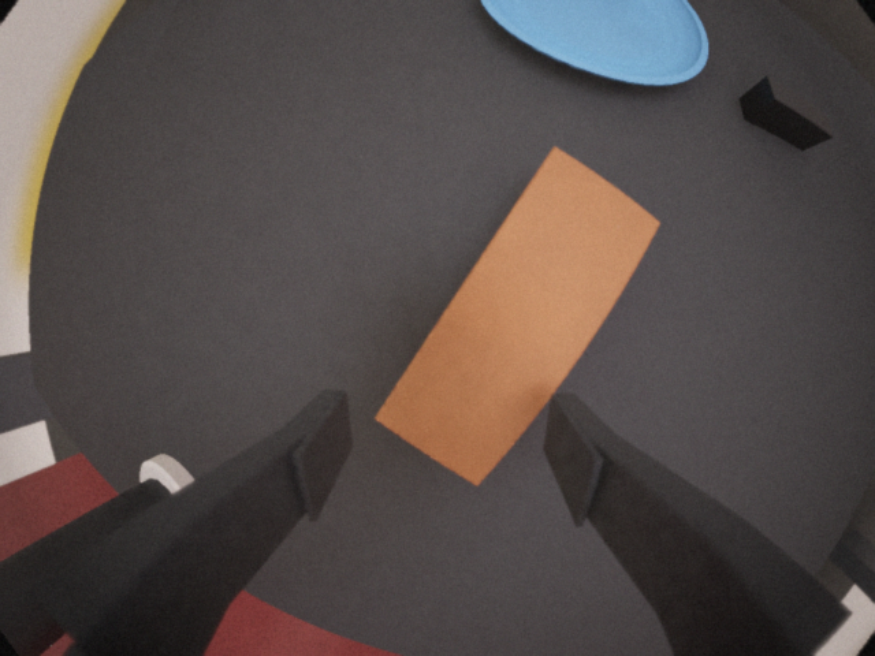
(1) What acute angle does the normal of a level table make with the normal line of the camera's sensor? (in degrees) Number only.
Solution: 11
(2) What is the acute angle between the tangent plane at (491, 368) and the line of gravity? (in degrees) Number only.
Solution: 90
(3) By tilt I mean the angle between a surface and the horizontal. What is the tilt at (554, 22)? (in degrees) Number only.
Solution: 0
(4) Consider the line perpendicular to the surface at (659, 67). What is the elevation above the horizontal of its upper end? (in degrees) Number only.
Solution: 67
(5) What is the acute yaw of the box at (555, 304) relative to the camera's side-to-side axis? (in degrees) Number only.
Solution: 57
